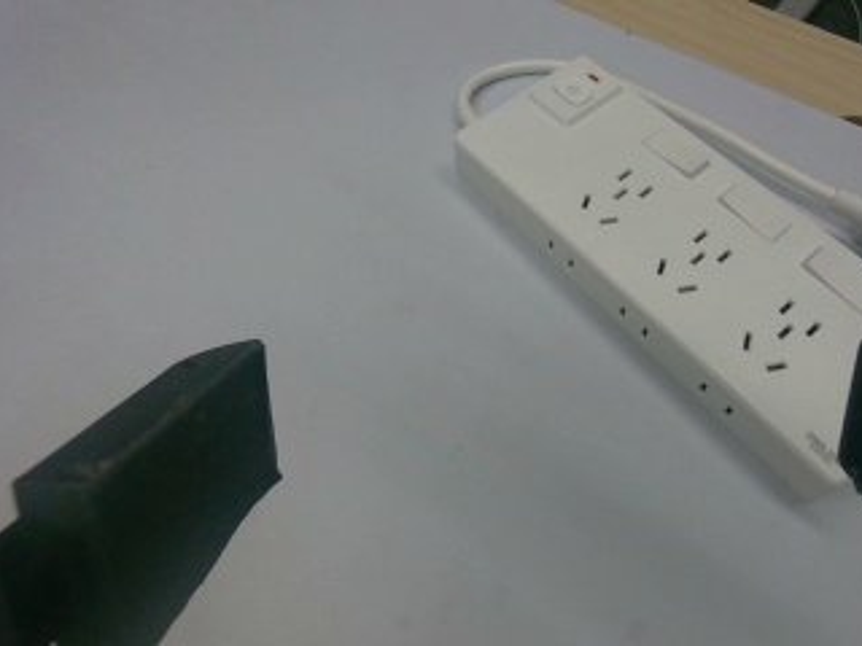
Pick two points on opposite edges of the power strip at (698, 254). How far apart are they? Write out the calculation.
True span ≈ 8.9 cm
Edges: (628, 333), (761, 184)
Span in pixels = √((761 - 628)² + (333 - 184)²) = 200 px
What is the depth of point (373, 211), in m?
0.283
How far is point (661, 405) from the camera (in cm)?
23.5
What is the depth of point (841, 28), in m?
1.260
